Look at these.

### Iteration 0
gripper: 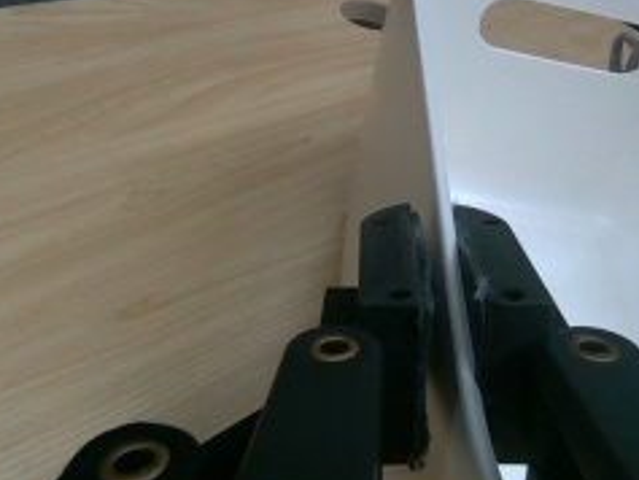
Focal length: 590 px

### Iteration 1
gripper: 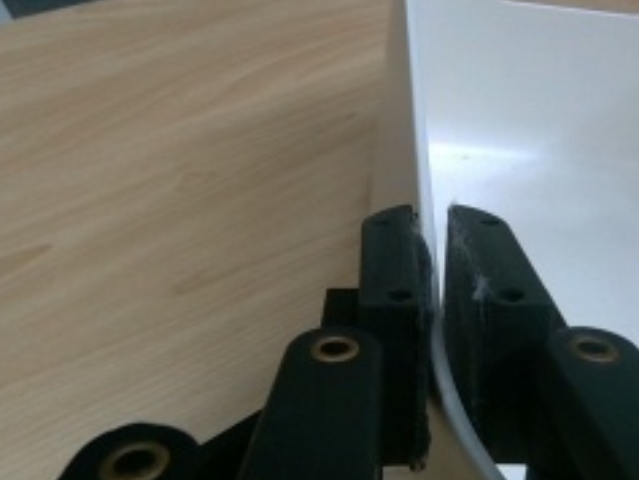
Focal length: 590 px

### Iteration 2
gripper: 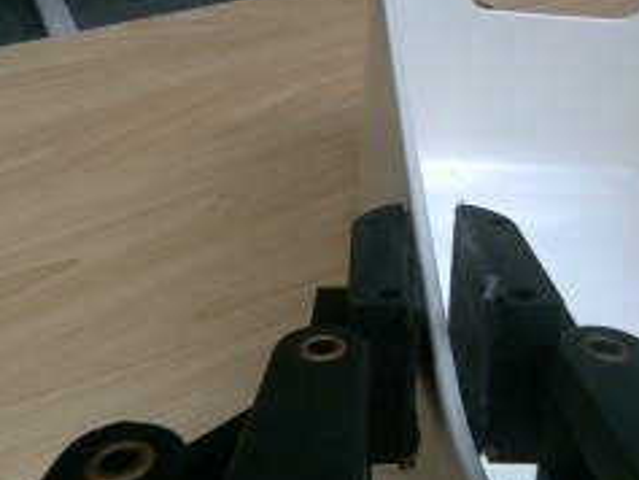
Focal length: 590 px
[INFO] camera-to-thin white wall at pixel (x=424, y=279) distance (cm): 9
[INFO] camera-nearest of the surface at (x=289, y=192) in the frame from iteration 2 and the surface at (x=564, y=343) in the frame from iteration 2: surface at (x=564, y=343) in the frame from iteration 2
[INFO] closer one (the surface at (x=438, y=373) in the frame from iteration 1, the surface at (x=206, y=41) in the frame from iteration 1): surface at (x=438, y=373) in the frame from iteration 1
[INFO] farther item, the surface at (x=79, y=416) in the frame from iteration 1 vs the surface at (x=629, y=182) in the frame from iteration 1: surface at (x=629, y=182) in the frame from iteration 1
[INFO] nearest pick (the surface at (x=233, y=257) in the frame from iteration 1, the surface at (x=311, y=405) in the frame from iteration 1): surface at (x=311, y=405) in the frame from iteration 1
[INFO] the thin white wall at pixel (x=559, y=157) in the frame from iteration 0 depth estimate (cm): 29
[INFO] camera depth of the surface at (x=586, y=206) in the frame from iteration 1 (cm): 28
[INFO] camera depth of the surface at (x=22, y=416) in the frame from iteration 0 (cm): 21
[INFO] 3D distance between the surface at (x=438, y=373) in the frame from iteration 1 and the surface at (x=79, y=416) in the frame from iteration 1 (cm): 18
